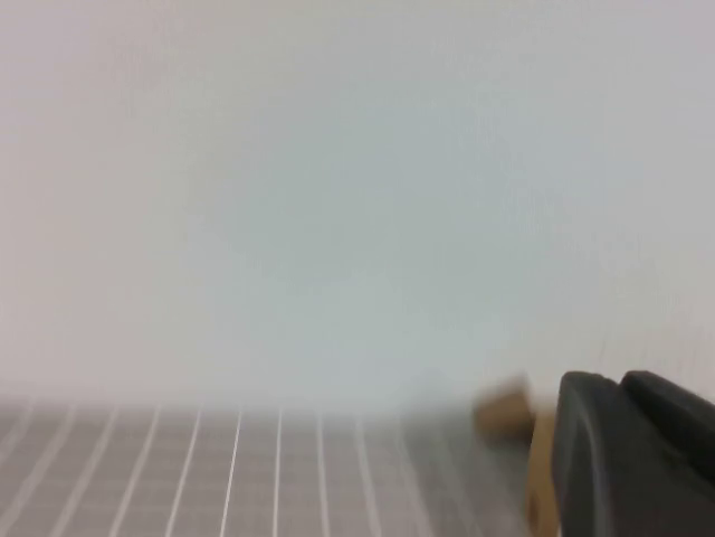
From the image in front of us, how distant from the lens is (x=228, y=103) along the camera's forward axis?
1.753 ft

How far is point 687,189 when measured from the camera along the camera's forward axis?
60.7 cm

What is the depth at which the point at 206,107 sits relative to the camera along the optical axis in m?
0.534

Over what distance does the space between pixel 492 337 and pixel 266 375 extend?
21.8 cm

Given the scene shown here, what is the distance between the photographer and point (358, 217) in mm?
584

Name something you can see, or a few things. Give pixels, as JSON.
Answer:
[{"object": "box", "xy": [502, 412]}]

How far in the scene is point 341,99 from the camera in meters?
0.541

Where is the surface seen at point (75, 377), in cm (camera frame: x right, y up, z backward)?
(-25.2, -9.1, -61.7)

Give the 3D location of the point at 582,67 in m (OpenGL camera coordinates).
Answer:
(0.186, 0.171, -0.553)

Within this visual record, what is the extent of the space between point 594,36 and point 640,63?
0.155 feet

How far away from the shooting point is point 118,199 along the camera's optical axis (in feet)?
1.826

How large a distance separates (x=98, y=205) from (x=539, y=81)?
37.4cm

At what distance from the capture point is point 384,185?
574 millimetres

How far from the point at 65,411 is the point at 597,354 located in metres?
0.509

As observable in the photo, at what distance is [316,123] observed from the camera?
547 millimetres
